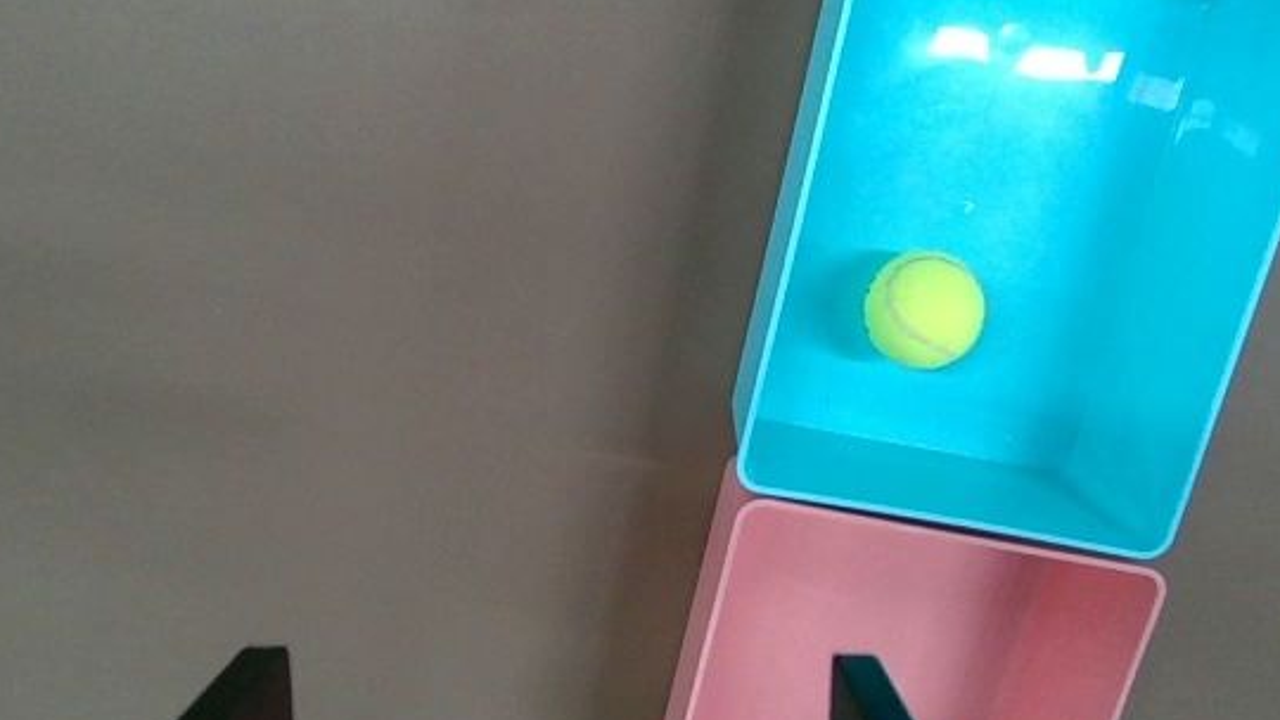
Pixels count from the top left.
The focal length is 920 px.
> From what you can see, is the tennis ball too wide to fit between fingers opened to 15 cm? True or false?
False
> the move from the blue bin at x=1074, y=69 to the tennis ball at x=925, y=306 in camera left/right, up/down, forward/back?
Left: 9.9 cm, down: 13.9 cm, back: 3.5 cm
